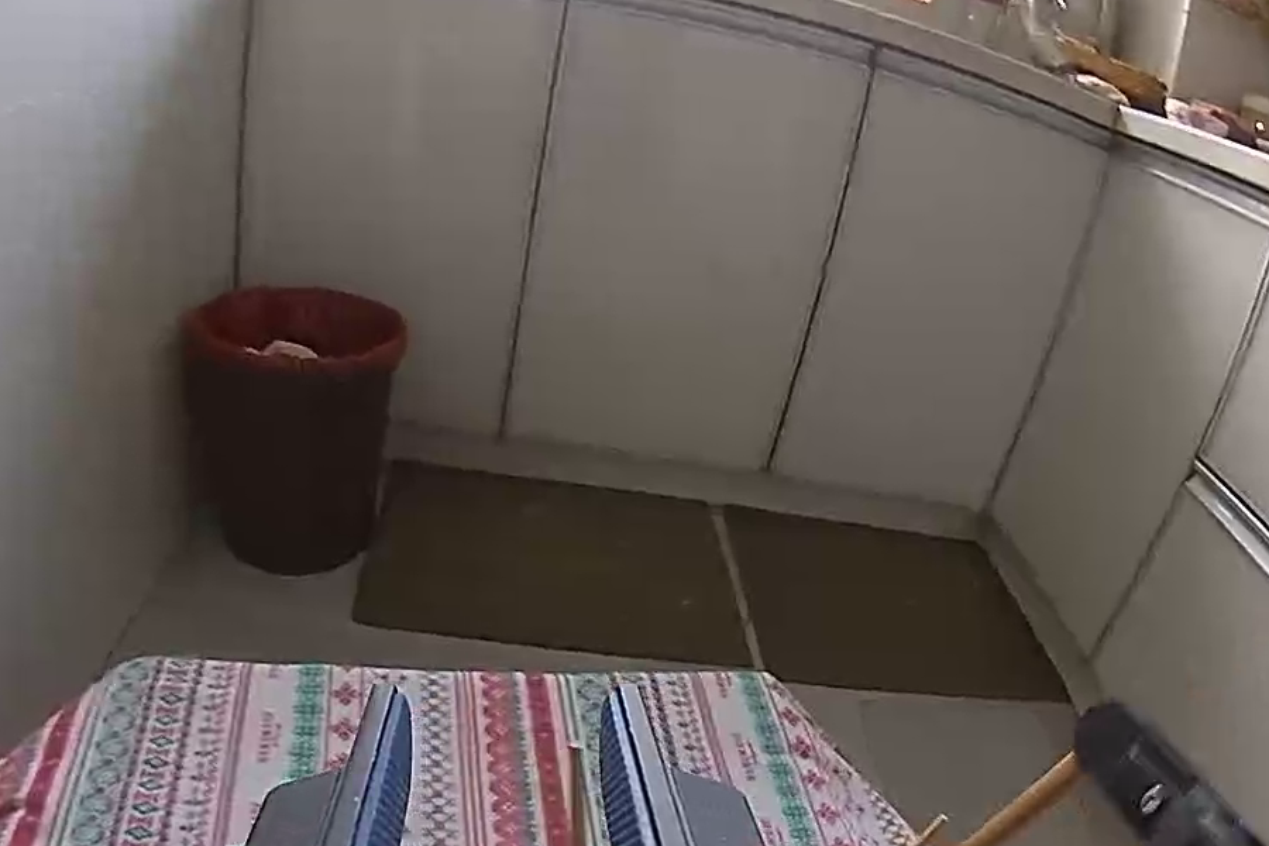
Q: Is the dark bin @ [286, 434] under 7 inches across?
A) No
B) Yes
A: A)
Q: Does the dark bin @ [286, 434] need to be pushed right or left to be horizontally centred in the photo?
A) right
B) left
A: A)
